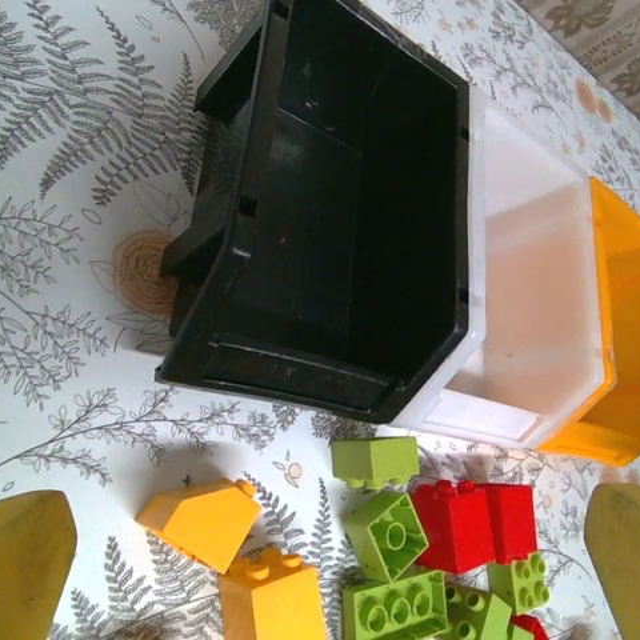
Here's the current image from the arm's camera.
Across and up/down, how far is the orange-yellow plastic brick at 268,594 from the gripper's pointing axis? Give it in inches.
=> The gripper should go 0.9 inches left and 4.7 inches down.
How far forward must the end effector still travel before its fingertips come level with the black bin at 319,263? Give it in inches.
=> Roughly 8.2 inches.
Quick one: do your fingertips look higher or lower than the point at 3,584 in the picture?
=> The fingertips are higher in the picture.
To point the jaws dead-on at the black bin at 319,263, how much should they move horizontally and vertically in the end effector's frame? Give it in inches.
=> Aligning the claw with the black bin at 319,263 in the tool frame takes 0.1 inches left and 1.0 inches down.
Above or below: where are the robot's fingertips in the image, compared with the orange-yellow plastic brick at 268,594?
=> The robot's fingertips appear above the orange-yellow plastic brick at 268,594 in the image.
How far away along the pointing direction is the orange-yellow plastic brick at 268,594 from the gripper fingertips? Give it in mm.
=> That'd be 70 millimeters.
